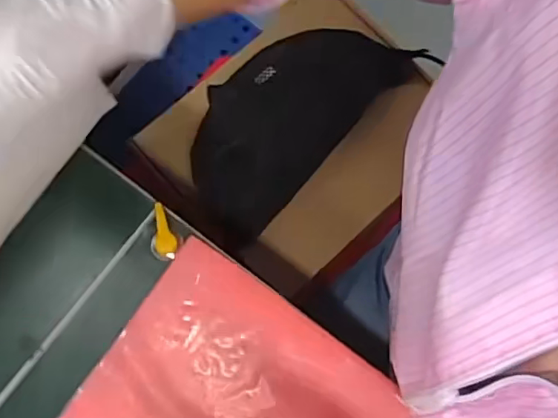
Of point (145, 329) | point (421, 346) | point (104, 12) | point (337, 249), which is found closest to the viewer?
point (104, 12)

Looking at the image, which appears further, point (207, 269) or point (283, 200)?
point (283, 200)

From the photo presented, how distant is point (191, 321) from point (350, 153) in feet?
1.023

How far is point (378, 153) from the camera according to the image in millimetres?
629

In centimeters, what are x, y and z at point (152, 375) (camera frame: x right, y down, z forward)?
(-9.1, 12.0, 39.4)

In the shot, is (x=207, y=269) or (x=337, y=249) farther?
(x=337, y=249)

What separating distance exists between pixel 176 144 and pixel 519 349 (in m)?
0.463

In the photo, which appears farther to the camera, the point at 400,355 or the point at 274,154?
the point at 274,154

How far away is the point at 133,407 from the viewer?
0.388 metres

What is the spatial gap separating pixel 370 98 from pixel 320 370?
0.362 meters

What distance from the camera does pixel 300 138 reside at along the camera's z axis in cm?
64.6

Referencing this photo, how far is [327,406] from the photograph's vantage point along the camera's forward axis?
0.394 m

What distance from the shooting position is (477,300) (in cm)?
27.0

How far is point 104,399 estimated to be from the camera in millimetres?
386

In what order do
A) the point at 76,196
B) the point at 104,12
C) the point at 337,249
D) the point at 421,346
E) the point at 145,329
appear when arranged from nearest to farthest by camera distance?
the point at 104,12, the point at 421,346, the point at 145,329, the point at 76,196, the point at 337,249

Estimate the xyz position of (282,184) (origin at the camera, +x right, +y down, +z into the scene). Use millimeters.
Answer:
(4, -28, 640)

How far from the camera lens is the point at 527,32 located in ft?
0.705

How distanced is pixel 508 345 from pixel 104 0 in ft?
0.851

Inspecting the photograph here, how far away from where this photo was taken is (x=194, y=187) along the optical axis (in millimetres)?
624

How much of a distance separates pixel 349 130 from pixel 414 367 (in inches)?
14.84

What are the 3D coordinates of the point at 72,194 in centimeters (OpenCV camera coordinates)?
(-18.0, -1.3, 47.8)

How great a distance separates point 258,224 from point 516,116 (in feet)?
1.385

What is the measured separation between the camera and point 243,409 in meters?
0.389
